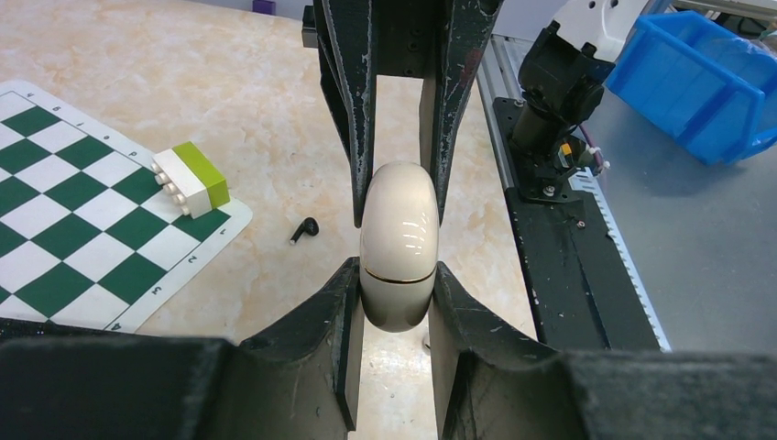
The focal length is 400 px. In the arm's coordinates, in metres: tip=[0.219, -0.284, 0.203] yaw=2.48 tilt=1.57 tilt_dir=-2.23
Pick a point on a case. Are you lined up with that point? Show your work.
Case: at (397, 247)
Spot straight below the gripper: (394, 271)
Offset right in the image ≈ -0.005 m
Offset up in the image ≈ -0.019 m, ignoring height (the point only appears above the landing spot because of the viewpoint)
Image right, in the arm's axes = (cos(yaw), sin(yaw)) = (cos(2.48), sin(2.48)) = (-0.789, 0.614)
Image up, in the arm's axes = (-sin(yaw), cos(yaw)) = (-0.614, -0.789)
Move = offset right × image right + offset up × image up = -0.005 × (-0.789, 0.614) + (-0.019) × (-0.614, -0.789) = (0.016, 0.012) m
New position = tip + move = (0.219, -0.284) + (0.016, 0.012) = (0.235, -0.272) m
Length of the move = √(0.016² + 0.012²) = 0.02000 m
Lined up (within 0.02 m)? 0.02000 ≥ 0.02, so no
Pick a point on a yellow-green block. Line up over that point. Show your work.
Yellow-green block: at (207, 173)
Spot straight below the gripper: (394, 271)
Offset right in the image ≈ -0.156 m
Offset up in the image ≈ 0.185 m
Image right, in the arm's axes = (cos(yaw), sin(yaw)) = (cos(2.48), sin(2.48)) = (-0.789, 0.614)
Image up, in the arm's axes = (-sin(yaw), cos(yaw)) = (-0.614, -0.789)
Move = offset right × image right + offset up × image up = -0.156 × (-0.789, 0.614) + 0.185 × (-0.614, -0.789) = (0.009, -0.242) m
New position = tip + move = (0.219, -0.284) + (0.009, -0.242) = (0.228, -0.526) m
Length of the move = √(0.009² + (-0.242)²) = 0.242 m
Lined up before the move (within 0.02 m)? 0.242 ≥ 0.02, so no
